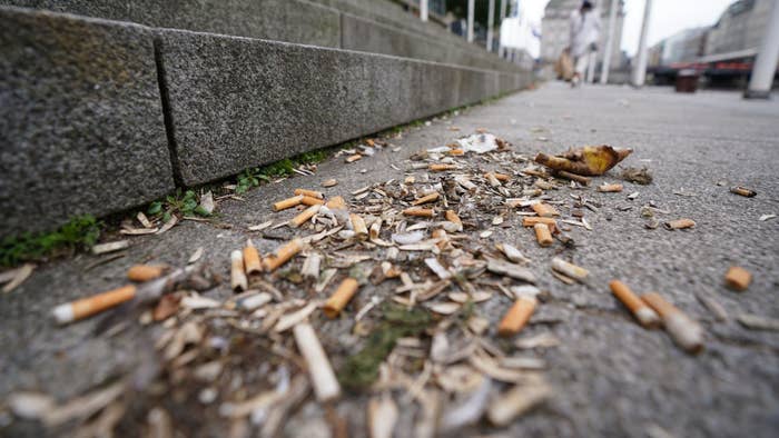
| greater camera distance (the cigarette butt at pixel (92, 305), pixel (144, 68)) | pixel (144, 68) |
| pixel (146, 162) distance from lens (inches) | 10.9 |
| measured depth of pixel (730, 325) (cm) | 19.6 |
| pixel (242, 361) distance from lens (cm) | 18.1 |
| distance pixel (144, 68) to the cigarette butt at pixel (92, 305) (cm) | 14.0 |
